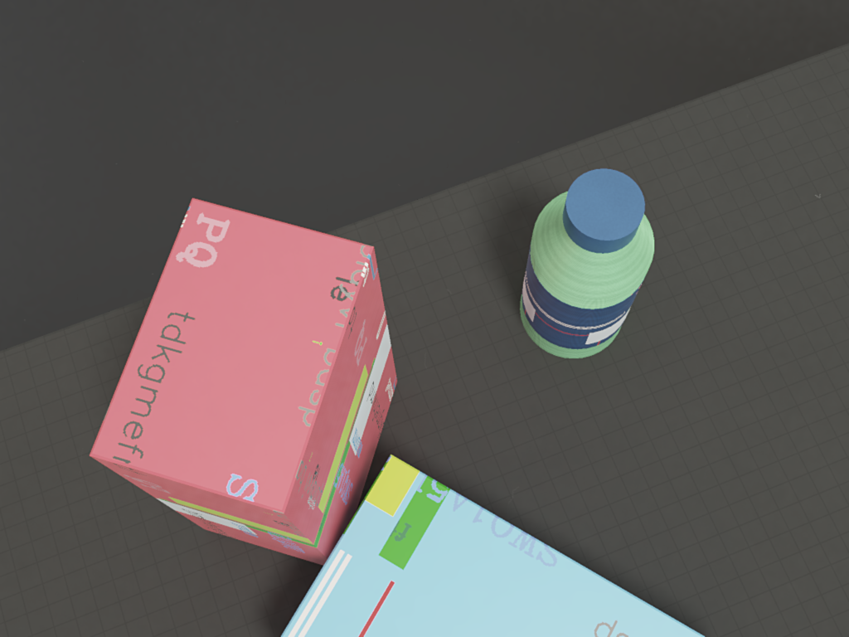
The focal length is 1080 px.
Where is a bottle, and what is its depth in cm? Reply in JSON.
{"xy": [586, 265], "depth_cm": 42.6}
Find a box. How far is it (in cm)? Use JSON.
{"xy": [256, 382], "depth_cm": 34.2}
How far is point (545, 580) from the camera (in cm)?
42.4
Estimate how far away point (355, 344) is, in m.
0.37
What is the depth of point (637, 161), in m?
0.55
